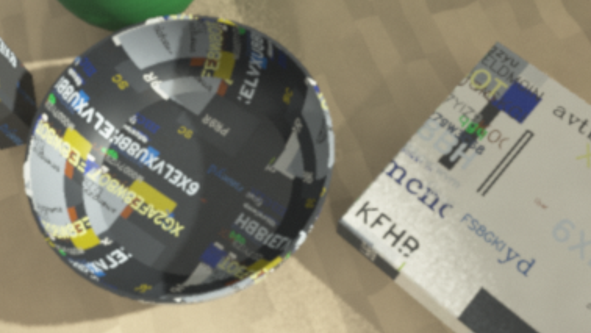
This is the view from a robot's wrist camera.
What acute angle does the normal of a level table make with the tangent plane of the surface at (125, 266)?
about 39°
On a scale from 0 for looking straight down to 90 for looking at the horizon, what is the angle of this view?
about 21°
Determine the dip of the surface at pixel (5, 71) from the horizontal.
about 90°
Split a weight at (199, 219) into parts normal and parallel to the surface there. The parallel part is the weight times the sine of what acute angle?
about 0°
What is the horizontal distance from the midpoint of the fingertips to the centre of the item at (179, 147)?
about 9.3 cm
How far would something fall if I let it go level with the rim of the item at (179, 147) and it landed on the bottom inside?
about 3.2 cm
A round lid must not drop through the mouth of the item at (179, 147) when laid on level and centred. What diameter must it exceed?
about 10.2 cm
